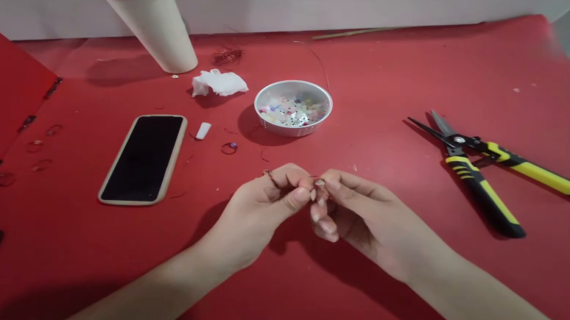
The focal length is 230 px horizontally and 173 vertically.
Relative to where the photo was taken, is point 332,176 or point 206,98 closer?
point 332,176

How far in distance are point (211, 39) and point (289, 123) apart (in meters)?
0.314

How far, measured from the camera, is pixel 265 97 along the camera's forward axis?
1.105 ft

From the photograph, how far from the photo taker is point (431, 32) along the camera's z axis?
1.403 feet

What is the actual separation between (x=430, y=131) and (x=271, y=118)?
0.216 meters

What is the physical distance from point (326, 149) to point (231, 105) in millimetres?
169

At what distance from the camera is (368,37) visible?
42.3cm

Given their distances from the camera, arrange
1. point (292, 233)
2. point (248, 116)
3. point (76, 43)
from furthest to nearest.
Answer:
point (76, 43), point (248, 116), point (292, 233)

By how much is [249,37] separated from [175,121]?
292mm

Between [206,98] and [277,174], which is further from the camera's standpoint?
[206,98]

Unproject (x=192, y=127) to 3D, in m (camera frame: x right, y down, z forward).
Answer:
(-0.137, -0.064, 0.329)

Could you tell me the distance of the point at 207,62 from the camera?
386 millimetres

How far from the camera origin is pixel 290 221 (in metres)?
0.290

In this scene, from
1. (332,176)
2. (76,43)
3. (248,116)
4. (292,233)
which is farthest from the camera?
(76,43)

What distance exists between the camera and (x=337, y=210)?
0.774 feet

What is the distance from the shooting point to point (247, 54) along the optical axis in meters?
0.400

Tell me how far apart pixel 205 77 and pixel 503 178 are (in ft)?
1.371

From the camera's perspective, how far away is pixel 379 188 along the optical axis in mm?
223

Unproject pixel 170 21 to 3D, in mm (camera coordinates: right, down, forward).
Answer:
(-157, -250, 264)

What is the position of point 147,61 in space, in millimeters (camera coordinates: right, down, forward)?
(-261, -246, 381)

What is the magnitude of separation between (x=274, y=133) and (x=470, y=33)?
46.1 centimetres

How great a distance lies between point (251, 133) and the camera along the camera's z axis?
12.97 inches

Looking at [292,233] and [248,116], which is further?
[248,116]
